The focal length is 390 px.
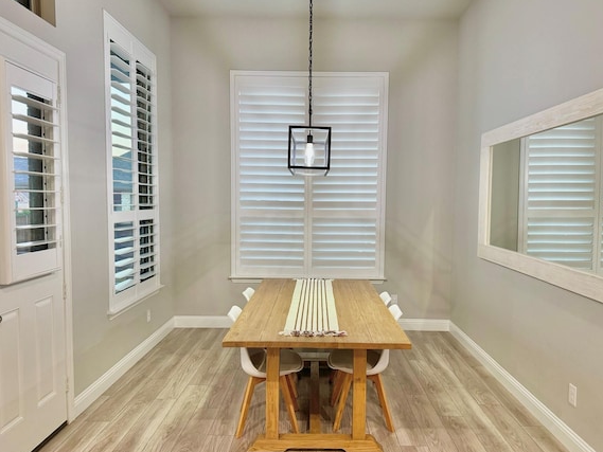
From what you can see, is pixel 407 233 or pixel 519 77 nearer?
pixel 519 77

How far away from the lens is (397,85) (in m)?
4.29

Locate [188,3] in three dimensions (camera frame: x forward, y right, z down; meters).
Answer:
(4.04, -1.14, -2.25)

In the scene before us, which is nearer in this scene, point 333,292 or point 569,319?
point 569,319

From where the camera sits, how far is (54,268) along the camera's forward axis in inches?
95.1

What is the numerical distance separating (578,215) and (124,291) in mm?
3321

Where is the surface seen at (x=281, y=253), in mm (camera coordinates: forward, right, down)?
(4445, -224, 315)

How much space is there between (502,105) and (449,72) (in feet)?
4.13

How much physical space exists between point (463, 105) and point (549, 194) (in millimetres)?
1945

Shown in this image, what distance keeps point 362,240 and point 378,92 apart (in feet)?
5.41

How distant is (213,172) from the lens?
14.6 feet

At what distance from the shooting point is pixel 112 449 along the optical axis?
2.31m

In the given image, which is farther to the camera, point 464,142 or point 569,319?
point 464,142

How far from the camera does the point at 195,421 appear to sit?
2.57 meters

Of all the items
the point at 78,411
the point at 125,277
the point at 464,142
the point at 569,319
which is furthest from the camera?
the point at 464,142

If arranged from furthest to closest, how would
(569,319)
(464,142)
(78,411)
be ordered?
1. (464,142)
2. (78,411)
3. (569,319)

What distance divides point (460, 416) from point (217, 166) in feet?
11.0

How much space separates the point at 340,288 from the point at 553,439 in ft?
5.74

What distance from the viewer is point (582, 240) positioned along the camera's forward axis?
2.15 metres

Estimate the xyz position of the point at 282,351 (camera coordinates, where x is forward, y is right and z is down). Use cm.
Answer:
(254, -12, 82)

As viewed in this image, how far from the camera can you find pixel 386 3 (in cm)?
392

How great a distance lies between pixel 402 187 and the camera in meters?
4.36

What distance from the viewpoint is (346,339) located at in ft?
6.81
